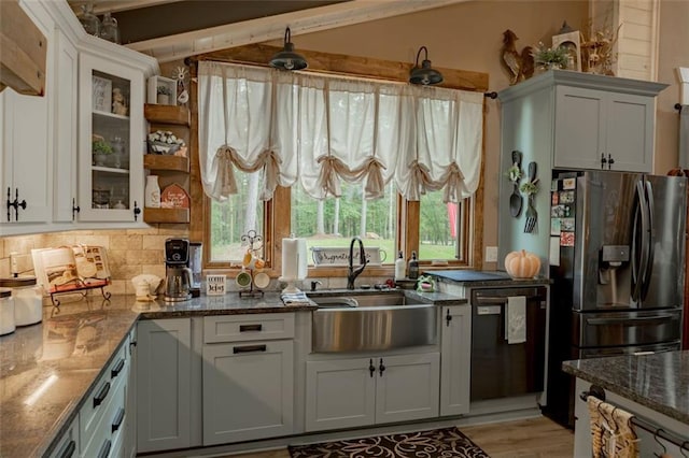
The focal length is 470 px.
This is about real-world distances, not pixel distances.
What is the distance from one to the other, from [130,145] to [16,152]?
101cm

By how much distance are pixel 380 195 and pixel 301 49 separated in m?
1.19

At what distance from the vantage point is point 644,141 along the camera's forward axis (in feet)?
11.8

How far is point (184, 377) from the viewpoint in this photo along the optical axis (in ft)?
8.70

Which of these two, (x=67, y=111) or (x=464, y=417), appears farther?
(x=464, y=417)

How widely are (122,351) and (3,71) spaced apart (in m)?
1.76

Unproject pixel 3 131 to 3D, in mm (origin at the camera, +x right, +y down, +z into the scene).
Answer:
(-1190, -340, 1652)

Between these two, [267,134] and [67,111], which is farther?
[267,134]

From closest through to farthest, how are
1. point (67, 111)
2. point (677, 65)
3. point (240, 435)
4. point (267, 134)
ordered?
1. point (67, 111)
2. point (240, 435)
3. point (267, 134)
4. point (677, 65)

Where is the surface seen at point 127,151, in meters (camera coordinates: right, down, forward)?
(-1.26, -0.45, 2.74)

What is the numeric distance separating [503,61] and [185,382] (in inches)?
132

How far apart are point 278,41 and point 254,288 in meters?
1.75

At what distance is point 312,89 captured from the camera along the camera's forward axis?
11.1 feet

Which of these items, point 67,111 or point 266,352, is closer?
point 67,111

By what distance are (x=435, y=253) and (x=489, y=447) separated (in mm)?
1471

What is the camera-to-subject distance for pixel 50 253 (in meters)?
2.62

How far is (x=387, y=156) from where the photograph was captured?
3.57 meters

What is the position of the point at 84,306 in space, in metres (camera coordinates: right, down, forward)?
(-1.47, 0.44, 2.68)

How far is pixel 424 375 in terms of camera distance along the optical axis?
309 centimetres

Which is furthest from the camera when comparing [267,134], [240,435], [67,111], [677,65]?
[677,65]

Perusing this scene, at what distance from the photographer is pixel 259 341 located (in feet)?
9.04

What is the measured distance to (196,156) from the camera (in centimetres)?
322

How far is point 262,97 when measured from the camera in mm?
3264
